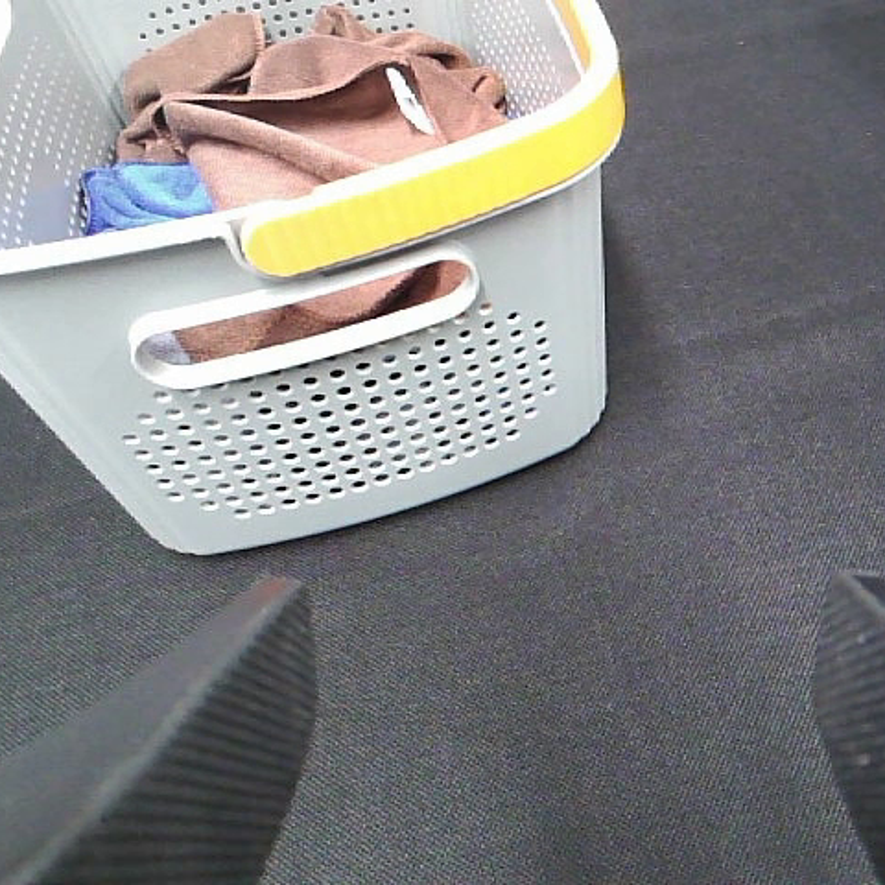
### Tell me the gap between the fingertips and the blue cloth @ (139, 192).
447 millimeters.

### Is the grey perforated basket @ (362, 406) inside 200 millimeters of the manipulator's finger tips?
No.

